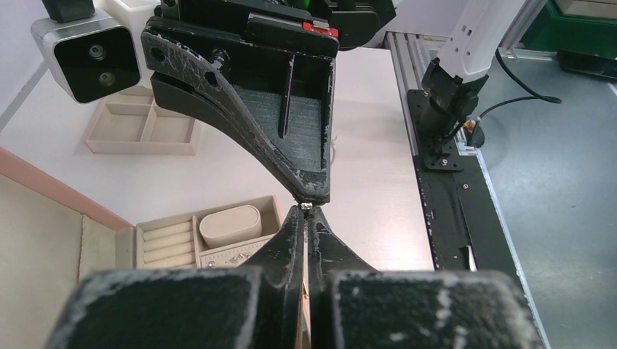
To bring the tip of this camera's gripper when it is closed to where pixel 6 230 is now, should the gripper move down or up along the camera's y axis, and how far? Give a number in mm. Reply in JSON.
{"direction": "down", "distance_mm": 23}

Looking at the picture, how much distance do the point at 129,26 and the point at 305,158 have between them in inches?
5.06

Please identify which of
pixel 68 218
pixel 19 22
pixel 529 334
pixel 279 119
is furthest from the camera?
pixel 19 22

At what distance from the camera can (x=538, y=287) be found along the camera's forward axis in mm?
439

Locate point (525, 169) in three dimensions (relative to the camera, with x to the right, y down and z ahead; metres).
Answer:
(0.388, -0.012, 0.559)

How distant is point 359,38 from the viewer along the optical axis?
26.0 cm

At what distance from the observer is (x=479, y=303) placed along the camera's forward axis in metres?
0.031

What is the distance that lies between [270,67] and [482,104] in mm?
616

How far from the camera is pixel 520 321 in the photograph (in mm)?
30

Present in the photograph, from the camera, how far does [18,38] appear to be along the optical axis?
57.8cm

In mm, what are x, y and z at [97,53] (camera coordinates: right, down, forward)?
(-118, -68, 172)

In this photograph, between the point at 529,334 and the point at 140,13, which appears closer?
the point at 529,334

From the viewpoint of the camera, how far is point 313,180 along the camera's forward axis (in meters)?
0.140

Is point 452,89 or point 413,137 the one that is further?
point 413,137

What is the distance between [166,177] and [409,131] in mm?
435

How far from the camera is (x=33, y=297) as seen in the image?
0.776 ft

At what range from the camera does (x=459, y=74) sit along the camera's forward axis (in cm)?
44.7

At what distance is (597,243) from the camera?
1.594ft

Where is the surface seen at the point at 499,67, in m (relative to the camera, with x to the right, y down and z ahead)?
(0.441, -0.251, 0.721)

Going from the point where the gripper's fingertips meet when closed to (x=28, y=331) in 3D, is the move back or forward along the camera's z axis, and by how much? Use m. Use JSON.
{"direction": "forward", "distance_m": 0.075}

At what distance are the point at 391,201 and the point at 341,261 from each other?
44.1 centimetres

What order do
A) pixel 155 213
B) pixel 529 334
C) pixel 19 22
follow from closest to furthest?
pixel 529 334, pixel 155 213, pixel 19 22

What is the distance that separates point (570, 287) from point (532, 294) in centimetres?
6.3

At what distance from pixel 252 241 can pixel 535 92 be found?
69.8 centimetres

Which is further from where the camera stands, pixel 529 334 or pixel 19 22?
pixel 19 22

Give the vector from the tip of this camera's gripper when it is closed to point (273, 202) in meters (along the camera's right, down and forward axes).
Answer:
(-0.044, 0.016, 0.245)

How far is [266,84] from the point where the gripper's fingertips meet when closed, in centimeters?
7.4
